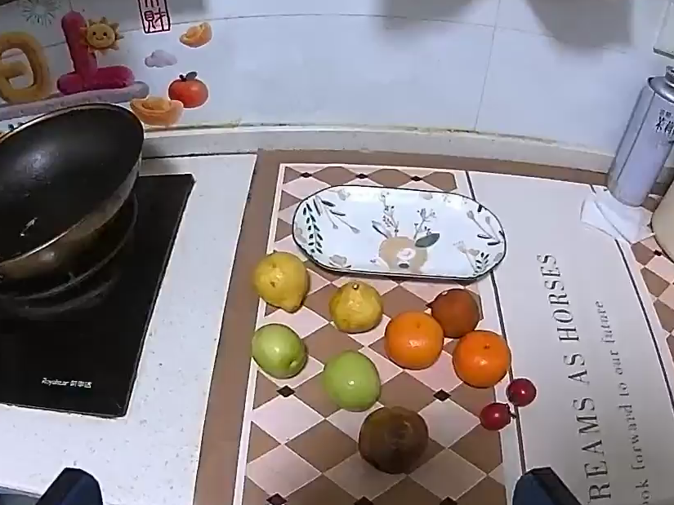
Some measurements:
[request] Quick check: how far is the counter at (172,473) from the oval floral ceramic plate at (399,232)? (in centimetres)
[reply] about 41.0 cm
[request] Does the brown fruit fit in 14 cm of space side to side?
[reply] yep
